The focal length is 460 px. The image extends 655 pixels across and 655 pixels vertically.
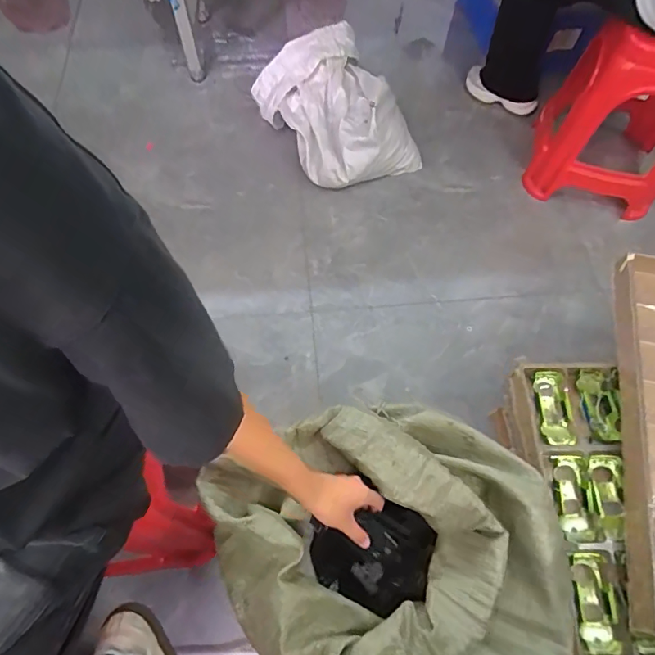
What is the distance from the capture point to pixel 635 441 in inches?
30.46

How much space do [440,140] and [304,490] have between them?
130.3cm

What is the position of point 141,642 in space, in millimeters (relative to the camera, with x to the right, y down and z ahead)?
(-258, 436, 632)

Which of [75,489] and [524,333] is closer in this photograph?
[75,489]

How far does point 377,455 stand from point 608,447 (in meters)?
0.456

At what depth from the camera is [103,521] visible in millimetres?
438

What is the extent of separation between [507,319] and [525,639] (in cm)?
79.5

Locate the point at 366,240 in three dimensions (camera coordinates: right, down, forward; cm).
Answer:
(11.5, -25.8, 135.0)

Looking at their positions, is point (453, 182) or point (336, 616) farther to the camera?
point (453, 182)

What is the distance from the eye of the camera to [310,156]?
131.1 centimetres

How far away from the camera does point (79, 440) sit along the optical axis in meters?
0.431

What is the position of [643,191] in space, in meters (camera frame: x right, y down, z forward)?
(0.891, -0.382, 1.285)

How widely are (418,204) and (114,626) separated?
1214 millimetres

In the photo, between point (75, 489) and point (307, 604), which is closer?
point (75, 489)

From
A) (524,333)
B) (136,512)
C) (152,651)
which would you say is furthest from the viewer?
(524,333)

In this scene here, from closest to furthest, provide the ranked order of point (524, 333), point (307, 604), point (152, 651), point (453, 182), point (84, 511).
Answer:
point (84, 511)
point (307, 604)
point (152, 651)
point (524, 333)
point (453, 182)

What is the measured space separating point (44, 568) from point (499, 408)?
3.024 feet

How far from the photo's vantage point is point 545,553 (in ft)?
1.894

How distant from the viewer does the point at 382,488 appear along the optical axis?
1.917 feet

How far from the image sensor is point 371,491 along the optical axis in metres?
0.576

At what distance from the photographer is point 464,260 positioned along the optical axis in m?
1.302

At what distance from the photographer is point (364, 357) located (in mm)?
1155

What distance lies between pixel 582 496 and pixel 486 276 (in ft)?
2.221
